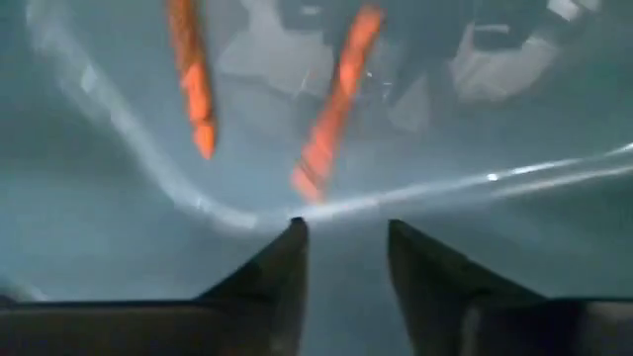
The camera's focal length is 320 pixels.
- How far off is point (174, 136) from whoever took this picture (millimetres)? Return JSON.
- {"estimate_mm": 165}
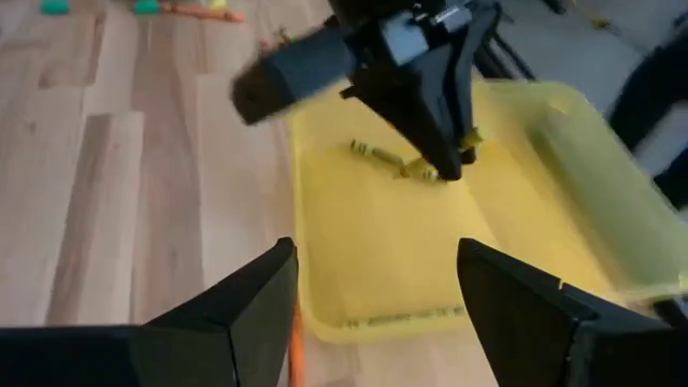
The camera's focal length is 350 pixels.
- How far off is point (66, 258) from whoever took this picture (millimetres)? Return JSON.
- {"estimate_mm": 225}
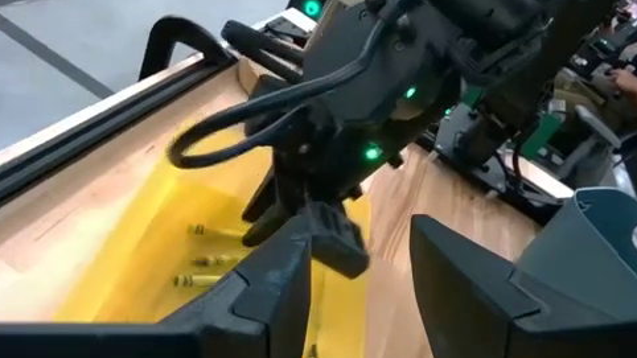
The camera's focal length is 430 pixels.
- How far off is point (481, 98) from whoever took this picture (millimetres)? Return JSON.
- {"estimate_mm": 606}
